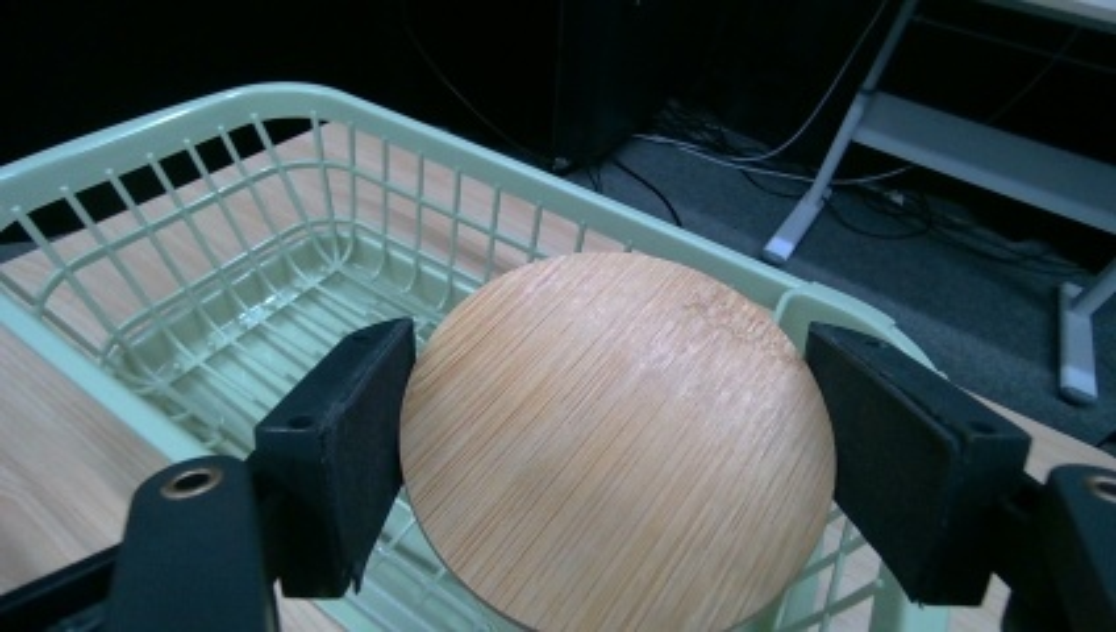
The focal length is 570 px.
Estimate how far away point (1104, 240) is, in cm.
170.4
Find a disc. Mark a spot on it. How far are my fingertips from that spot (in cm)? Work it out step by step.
Where the fingertips would meet: pixel (602, 349), depth ≈ 11.2 cm
Disc: pixel (619, 435), depth ≈ 7.9 cm
Ahead = object depth − fingertip depth = 7.9 − 11.2 = -3.3 cm
Right of the fingertips ≈ 0.0 cm
Down from the fingertips ≈ 1.0 cm
Distance = √(ahead² + right² + down²) = √((-3.3)² + 0.0² + 1.0²) = 3.4 cm
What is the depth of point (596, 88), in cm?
148.5
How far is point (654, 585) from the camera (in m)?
0.070
